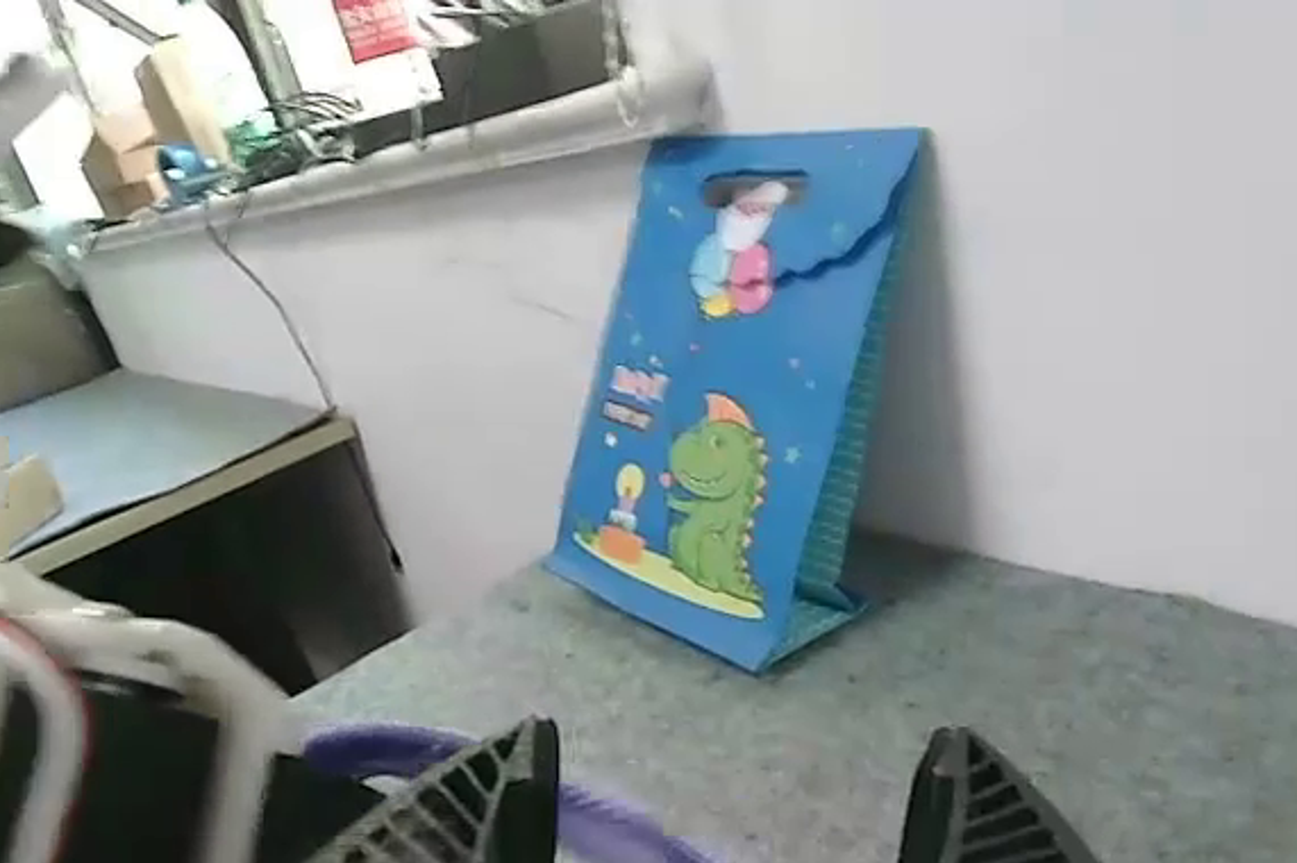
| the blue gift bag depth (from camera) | 52.0 cm |
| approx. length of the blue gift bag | 26.7 cm |
